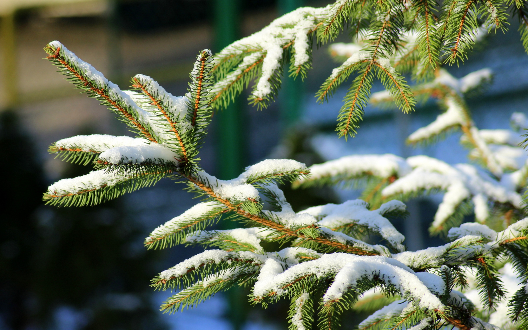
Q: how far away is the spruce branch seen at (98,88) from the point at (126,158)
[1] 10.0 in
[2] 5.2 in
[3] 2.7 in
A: 3
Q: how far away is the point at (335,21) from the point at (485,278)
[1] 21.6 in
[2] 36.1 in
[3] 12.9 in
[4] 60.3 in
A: 3
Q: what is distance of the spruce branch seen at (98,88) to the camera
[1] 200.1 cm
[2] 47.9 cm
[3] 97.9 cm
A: 2
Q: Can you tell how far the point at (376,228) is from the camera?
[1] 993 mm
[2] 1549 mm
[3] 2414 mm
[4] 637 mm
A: 4
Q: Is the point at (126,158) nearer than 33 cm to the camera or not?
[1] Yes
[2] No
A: 2
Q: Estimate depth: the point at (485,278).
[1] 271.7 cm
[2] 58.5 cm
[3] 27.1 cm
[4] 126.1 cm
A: 2
